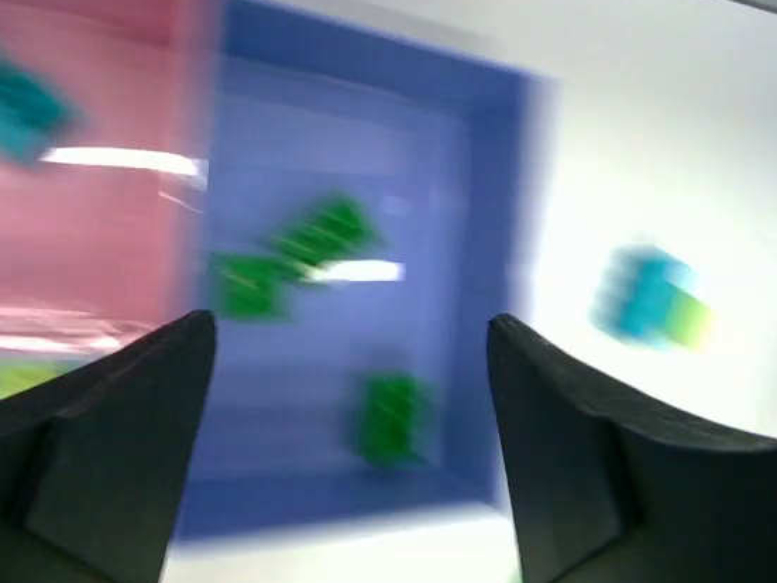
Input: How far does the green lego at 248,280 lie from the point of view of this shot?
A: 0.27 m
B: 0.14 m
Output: A: 0.27 m
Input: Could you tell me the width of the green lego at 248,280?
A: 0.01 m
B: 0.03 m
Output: B: 0.03 m
